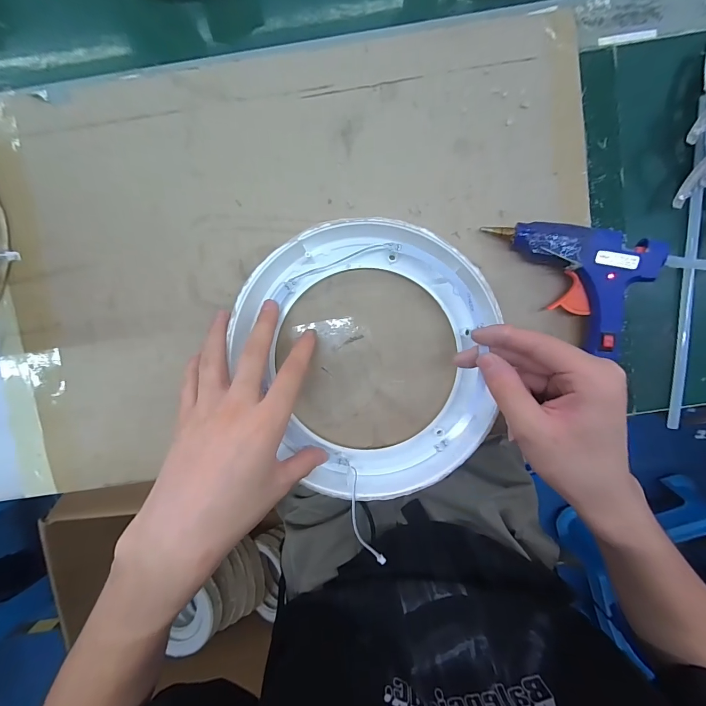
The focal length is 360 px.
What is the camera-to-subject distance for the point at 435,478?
0.927 ft

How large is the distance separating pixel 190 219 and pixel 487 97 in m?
0.26

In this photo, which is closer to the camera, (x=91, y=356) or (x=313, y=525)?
(x=91, y=356)

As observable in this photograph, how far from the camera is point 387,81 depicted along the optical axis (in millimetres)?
294

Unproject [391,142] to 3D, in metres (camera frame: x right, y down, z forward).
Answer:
(0.032, -0.170, 0.296)

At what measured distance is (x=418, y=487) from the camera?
28.5cm

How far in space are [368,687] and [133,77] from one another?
1.838 feet

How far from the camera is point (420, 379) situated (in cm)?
30.9

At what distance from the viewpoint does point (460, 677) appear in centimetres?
32.8

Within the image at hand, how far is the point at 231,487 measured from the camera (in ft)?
0.69

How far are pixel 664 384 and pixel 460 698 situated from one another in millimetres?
336

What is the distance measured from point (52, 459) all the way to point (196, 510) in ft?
0.74

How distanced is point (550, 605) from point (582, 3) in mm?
547

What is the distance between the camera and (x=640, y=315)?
30.3 cm

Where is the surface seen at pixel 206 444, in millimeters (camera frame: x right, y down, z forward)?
(-91, 58, 225)

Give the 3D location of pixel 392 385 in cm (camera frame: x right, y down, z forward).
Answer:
(3.4, 2.9, 31.2)

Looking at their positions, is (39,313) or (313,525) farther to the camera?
(313,525)

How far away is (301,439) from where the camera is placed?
12.29 inches

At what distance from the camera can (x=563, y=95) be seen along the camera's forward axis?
0.29 m

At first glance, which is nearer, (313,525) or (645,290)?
(645,290)

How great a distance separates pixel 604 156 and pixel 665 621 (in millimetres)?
367
